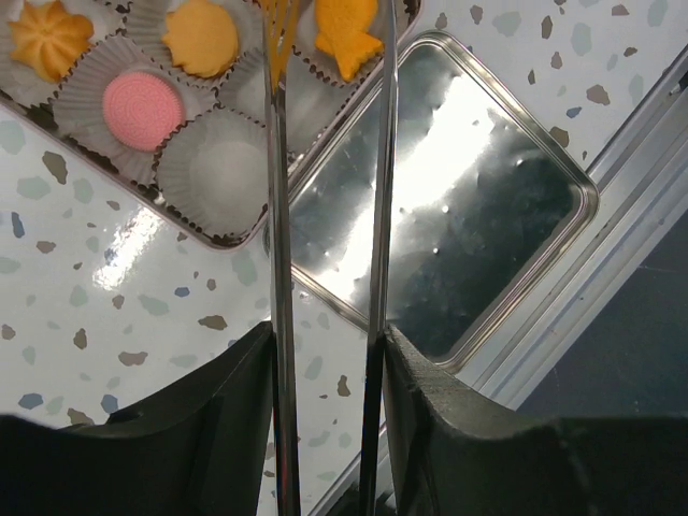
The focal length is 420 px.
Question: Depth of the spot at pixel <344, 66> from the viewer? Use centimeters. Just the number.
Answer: 23.8

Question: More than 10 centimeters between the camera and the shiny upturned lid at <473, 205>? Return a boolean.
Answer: True

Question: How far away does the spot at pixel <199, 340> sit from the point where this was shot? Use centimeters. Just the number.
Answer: 30.1

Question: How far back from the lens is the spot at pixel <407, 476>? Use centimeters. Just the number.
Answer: 8.2

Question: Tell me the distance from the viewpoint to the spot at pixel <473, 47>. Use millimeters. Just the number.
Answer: 278

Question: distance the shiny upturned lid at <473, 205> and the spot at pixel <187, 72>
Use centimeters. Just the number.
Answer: 20.4

